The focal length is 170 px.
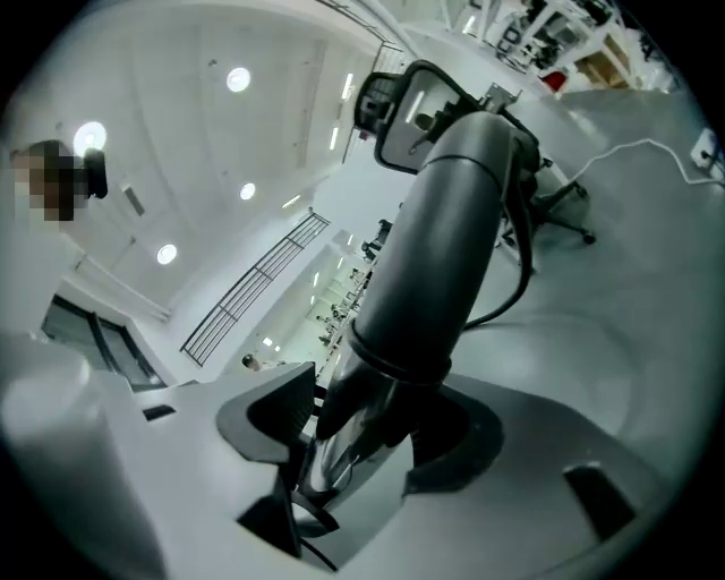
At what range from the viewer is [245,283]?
450.8cm

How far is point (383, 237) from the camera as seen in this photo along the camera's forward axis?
4.737m

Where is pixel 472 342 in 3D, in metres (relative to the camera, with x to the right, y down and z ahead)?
(0.719, 0.370, 0.923)

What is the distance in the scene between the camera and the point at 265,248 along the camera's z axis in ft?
17.096

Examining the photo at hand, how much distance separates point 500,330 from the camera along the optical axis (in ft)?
2.554

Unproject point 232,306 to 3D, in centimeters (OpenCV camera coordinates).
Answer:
(-346.2, 63.6, 413.2)

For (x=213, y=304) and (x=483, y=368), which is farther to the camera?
(x=213, y=304)

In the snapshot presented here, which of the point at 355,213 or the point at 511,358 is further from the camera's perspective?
the point at 355,213

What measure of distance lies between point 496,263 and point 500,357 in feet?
2.441

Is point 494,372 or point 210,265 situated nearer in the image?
point 494,372

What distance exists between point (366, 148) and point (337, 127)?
505.6 centimetres

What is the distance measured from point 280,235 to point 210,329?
373.4 cm

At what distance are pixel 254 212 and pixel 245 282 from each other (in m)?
2.885

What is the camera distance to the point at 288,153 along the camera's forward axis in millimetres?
5616

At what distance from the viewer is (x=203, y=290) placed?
4.012 meters

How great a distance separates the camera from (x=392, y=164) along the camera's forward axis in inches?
29.36

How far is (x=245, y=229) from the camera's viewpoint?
524.9 centimetres

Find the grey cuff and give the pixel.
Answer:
(443, 238)
